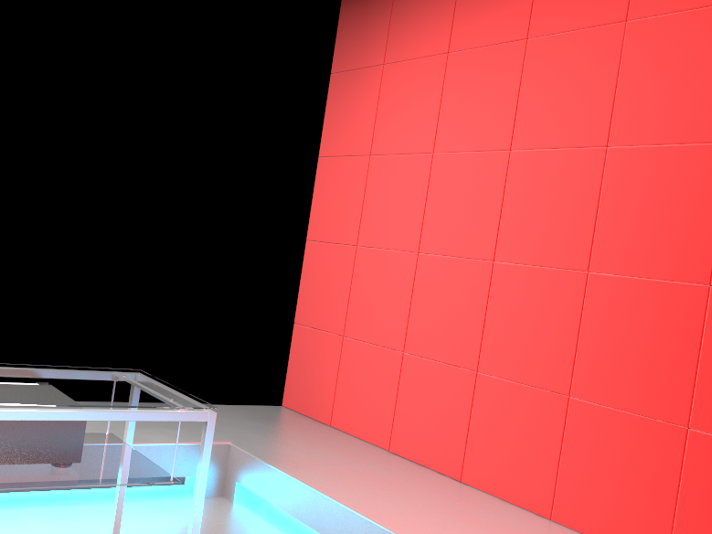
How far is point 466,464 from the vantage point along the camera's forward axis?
11.9ft

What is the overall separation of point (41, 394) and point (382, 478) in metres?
1.81

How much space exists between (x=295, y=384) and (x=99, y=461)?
2.50 m

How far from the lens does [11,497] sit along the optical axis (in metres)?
3.24

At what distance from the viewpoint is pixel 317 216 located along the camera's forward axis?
4.76m

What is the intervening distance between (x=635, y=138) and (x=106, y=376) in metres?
2.13

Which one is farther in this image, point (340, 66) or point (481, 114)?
point (340, 66)

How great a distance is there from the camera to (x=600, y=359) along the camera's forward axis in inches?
125

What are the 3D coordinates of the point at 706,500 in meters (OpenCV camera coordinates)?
(1.18, 0.79, 2.78)

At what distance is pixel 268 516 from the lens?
353 centimetres

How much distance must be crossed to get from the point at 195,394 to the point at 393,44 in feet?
7.22

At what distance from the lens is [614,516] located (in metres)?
3.04

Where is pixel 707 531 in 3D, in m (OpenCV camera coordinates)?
(1.18, 0.89, 2.77)

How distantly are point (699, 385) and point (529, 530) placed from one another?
820mm

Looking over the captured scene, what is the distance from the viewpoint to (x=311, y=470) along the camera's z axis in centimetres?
344

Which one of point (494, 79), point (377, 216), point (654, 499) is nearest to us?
point (654, 499)

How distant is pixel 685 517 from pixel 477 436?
3.22 ft

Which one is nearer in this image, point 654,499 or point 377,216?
point 654,499

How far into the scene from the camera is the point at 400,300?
410 centimetres

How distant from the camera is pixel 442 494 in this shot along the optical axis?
11.2 ft

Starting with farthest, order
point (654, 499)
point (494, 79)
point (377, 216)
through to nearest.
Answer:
point (377, 216), point (494, 79), point (654, 499)

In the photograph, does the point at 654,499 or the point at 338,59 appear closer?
the point at 654,499

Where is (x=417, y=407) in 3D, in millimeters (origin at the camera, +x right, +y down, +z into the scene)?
(294, 677, 3921)
